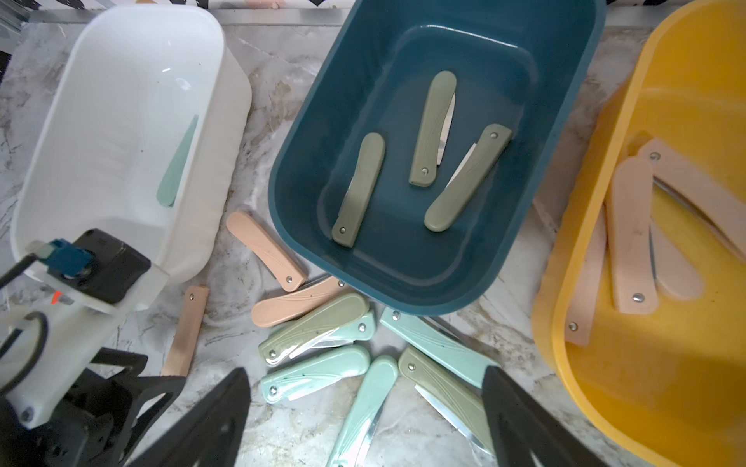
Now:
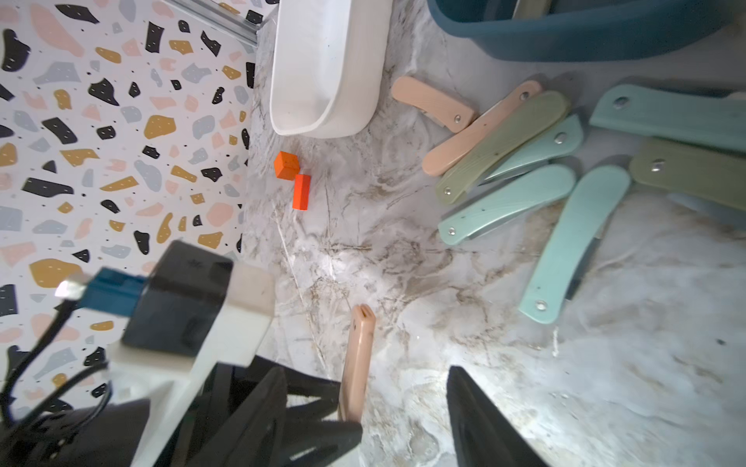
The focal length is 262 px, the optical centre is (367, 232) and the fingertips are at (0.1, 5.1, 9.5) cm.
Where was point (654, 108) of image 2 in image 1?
[411, 327]
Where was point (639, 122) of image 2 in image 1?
[404, 332]
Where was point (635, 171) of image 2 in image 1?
[400, 368]
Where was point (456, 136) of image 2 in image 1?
[287, 296]
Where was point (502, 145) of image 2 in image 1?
[322, 327]
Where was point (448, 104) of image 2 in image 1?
[281, 262]
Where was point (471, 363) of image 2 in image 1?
out of view
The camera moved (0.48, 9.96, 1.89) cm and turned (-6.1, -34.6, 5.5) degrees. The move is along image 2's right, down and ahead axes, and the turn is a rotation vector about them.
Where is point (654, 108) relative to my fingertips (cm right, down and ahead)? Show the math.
In image 1: (411, 327)
Lens distortion: small, but non-square pixels can throw off triangulation
Depth ≈ 13.5 cm
Right of the camera ≈ 14.8 cm
Down from the camera ≈ -5.9 cm
Offset = (right, down, depth) − fingertips = (14.8, -5.9, 13.5) − (0.1, 5.1, 9.5) = (14.7, -11.0, 4.0) cm
Is that point where the fingertips would close? no
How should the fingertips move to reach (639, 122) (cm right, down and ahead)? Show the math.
In image 1: (404, 332)
Lens distortion: small, but non-square pixels can throw off triangulation
Depth ≈ 13.8 cm
Right of the camera ≈ 14.4 cm
Down from the camera ≈ -5.4 cm
Offset = (right, down, depth) − fingertips = (14.4, -5.4, 13.8) − (0.1, 5.1, 9.5) = (14.3, -10.5, 4.3) cm
Is that point where the fingertips would close? no
